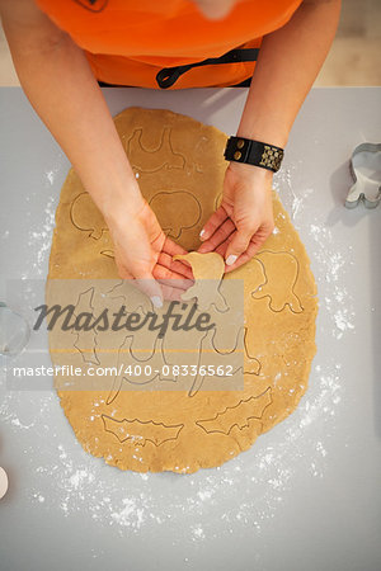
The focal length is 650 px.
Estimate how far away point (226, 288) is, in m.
0.782
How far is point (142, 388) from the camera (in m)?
0.765
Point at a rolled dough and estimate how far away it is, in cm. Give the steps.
Location: (266, 331)
Endpoints: (161, 111), (197, 468)
Span in the image = sqrt((197 - 161)^2 + (468 - 111)^2) = 359 px
True span ≈ 43.0 cm
Distance = focal length * true span / span in the image = 650 * 43.0 / 359 = 77.9 cm
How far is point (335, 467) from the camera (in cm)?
75.3
